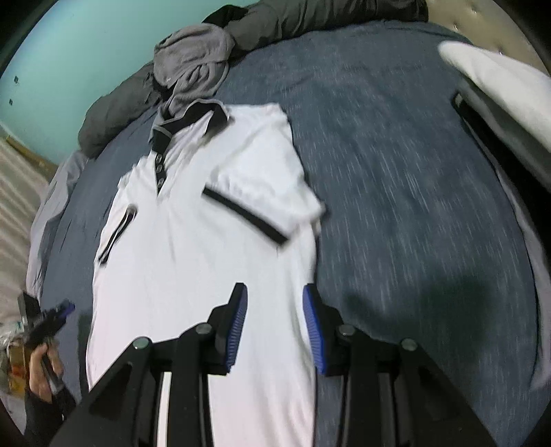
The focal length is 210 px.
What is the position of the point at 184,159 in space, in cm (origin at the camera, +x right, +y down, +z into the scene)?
(-16.6, -13.7, 34.5)

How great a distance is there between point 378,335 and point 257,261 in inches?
5.07

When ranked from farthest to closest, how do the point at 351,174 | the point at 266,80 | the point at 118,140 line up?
the point at 118,140 > the point at 266,80 > the point at 351,174

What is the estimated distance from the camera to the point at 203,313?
204mm

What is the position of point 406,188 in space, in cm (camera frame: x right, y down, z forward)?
(12.6, -4.3, 17.0)

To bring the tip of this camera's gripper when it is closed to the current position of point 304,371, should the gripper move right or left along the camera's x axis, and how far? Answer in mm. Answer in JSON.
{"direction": "right", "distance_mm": 23}

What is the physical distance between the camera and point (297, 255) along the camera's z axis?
0.185 metres

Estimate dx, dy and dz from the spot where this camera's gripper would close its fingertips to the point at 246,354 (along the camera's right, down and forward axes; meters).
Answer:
(-0.027, 0.072, 0.037)

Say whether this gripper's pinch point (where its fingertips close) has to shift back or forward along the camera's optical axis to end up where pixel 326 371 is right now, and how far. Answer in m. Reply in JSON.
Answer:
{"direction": "back", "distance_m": 0.071}

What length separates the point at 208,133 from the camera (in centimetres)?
35.9

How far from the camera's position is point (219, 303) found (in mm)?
200

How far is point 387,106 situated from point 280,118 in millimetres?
158

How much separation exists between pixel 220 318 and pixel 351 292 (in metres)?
0.113

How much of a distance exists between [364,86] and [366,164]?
7.06 inches

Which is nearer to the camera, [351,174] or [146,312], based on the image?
[351,174]

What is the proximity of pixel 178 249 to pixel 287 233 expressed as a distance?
0.498 ft

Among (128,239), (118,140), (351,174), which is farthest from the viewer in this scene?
(118,140)

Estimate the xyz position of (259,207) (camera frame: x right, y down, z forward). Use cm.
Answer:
(-1.6, -2.8, 22.2)

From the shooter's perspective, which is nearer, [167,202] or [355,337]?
[355,337]

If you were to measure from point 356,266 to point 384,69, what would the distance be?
14.28 inches

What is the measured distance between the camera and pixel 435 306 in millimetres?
119

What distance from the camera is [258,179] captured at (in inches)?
9.37

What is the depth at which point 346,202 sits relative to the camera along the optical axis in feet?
0.631

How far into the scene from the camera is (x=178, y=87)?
0.460 metres

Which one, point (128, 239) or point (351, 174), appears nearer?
point (351, 174)

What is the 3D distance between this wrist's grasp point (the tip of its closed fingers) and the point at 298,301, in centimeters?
4.5

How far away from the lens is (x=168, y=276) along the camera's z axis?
0.245 m
